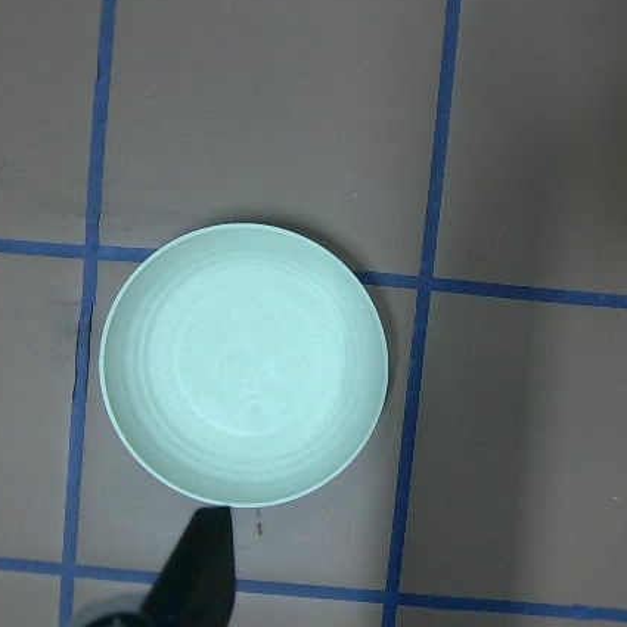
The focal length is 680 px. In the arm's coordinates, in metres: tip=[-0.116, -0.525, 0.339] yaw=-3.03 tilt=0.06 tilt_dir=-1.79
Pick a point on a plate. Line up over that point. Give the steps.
Plate: pixel (244, 347)
Going straight down, the gripper lands at: (393, 328)
Gap right in the image ~ -0.109 m
Gap up in the image ~ -0.013 m
Image right, in the arm's axes = (cos(yaw), sin(yaw)) = (cos(-3.03), sin(-3.03)) = (-0.994, -0.111)
Image up, in the arm's axes = (-sin(yaw), cos(yaw)) = (0.111, -0.994)
Move = gap right * image right + gap up * image up = -0.109 * (-0.994, -0.111) + (-0.013) * (0.111, -0.994) = (0.107, 0.025) m
New position = tip + move = (-0.116, -0.525) + (0.107, 0.025) = (-0.009, -0.500) m
Length of the move = sqrt(0.107**2 + 0.025**2) = 0.110 m
Lined up to begin with (within 0.02 m)? 0.110 >= 0.02, so no
